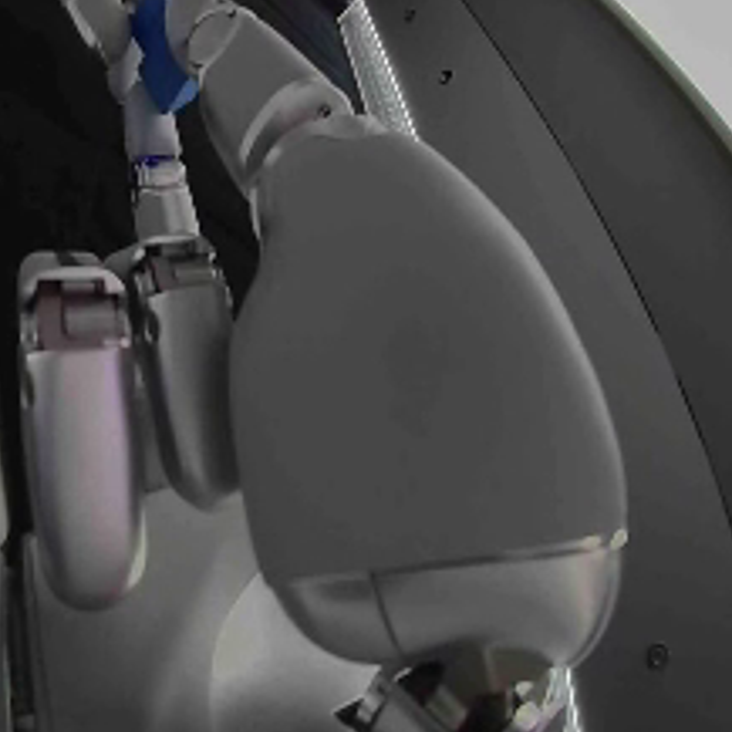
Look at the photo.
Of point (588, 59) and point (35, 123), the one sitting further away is point (588, 59).
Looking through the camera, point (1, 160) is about 0.52 m away.
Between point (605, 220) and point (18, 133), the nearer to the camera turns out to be point (18, 133).
